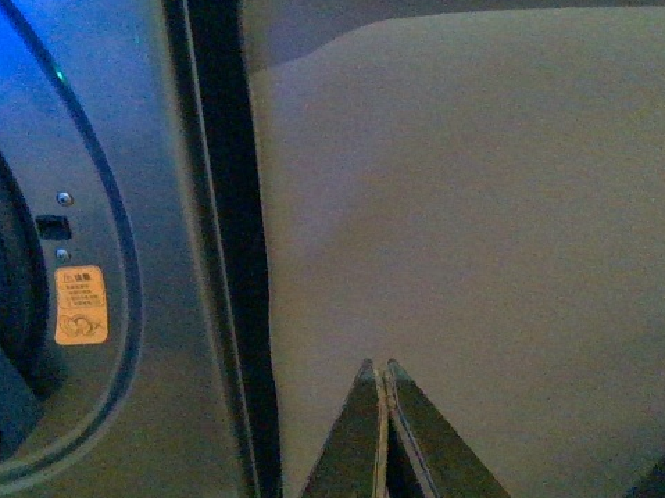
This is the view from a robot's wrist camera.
3D dist the grey panel at <501, 214> to the surface at <217, 326> (mm): 182
farthest of the surface at <403, 475> and the surface at <329, 103>: surface at <329, 103>
depth at the surface at <204, 268> (mm): 318
further back: the surface at <382, 151> or the surface at <217, 326>: surface at <217, 326>
